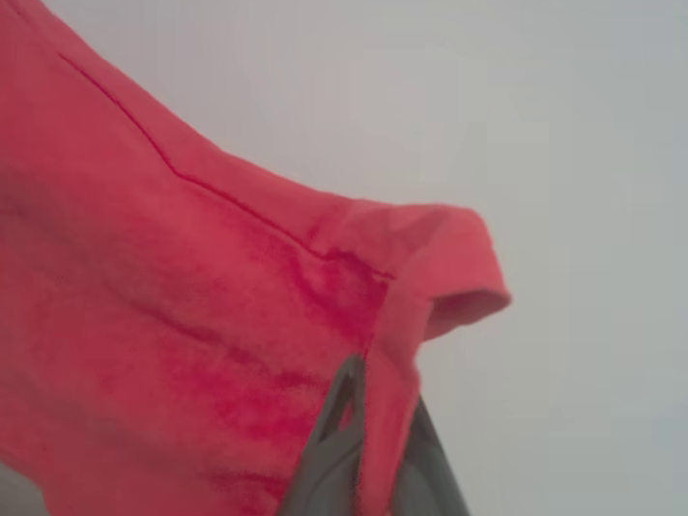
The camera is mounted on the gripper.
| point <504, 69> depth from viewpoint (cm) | 39.8 |
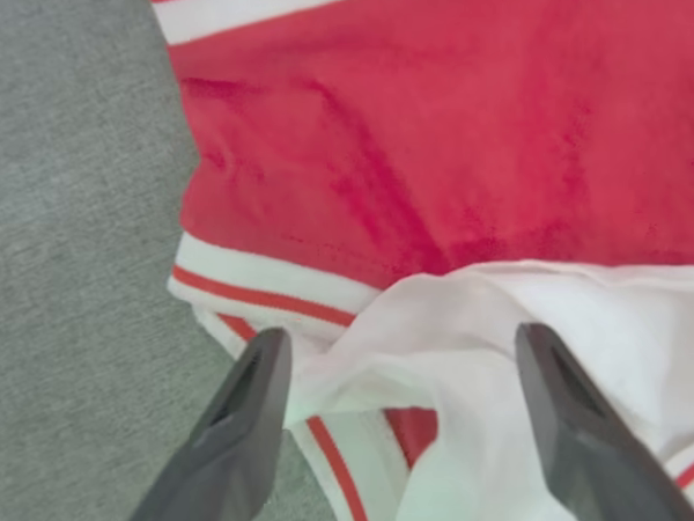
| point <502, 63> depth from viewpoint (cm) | 15.6 |
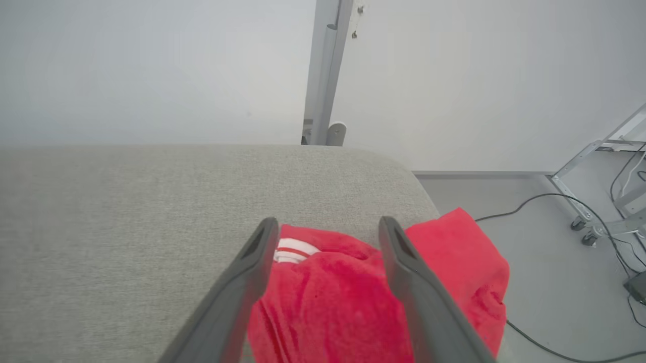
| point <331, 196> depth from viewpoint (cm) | 33.6 |
